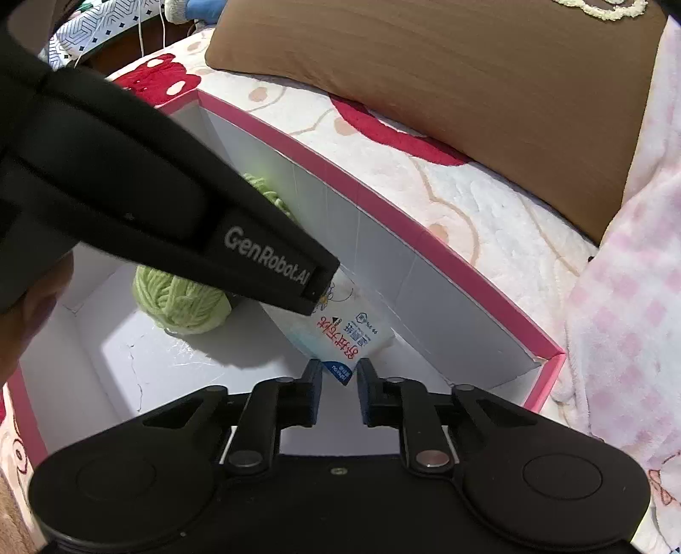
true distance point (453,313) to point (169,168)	134 millimetres
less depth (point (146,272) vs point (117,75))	Point (146,272)
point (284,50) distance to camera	296 millimetres
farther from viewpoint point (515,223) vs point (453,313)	Point (515,223)
